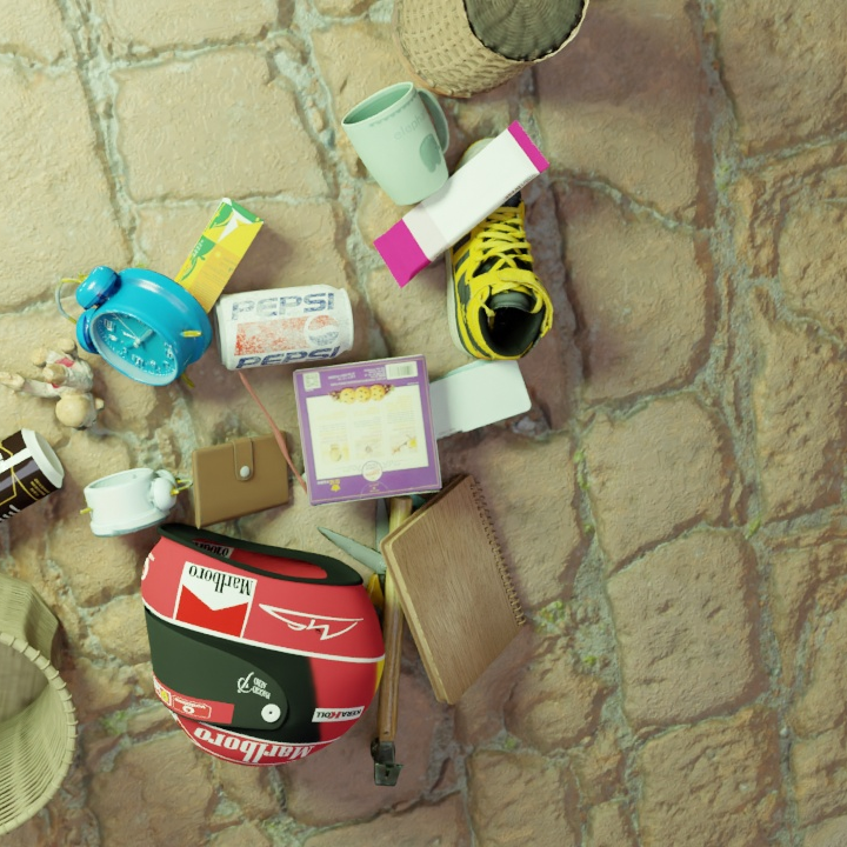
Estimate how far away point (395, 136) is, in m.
1.073
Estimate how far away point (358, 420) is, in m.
1.135
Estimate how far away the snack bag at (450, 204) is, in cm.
112.1
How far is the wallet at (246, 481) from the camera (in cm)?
116.1
